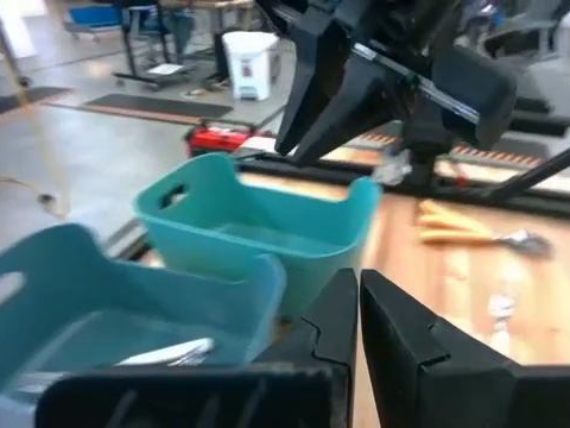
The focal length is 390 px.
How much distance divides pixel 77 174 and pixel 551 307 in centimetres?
287.7

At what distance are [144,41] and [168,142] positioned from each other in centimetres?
238.7

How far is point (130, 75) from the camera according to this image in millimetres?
4424

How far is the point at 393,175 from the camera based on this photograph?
27.98 inches

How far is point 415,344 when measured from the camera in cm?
6.2

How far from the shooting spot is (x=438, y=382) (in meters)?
0.05

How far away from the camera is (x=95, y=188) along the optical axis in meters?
2.56

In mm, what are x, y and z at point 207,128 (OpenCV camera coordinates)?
(-437, -485, 2257)

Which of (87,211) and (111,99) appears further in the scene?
(111,99)

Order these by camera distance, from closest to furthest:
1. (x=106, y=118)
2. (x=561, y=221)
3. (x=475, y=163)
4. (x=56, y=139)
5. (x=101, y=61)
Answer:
(x=561, y=221) < (x=475, y=163) < (x=56, y=139) < (x=106, y=118) < (x=101, y=61)

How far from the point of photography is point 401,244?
1.861 feet

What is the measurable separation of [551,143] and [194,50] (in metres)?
4.74

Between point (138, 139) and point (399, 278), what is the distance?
308.0 cm

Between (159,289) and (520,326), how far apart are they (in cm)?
41.8

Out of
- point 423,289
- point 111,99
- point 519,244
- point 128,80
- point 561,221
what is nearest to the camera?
point 423,289

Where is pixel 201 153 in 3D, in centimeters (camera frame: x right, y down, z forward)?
(-46.9, -34.1, 225.0)

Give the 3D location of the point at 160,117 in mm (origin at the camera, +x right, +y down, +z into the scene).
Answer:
(-1119, -882, 3634)

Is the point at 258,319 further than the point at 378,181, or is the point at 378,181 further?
the point at 378,181

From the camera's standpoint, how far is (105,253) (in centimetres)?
44.4

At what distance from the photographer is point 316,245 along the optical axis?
0.56m

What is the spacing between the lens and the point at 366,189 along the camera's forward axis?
0.50 m

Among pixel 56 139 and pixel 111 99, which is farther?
pixel 111 99

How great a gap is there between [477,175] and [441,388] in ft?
2.49
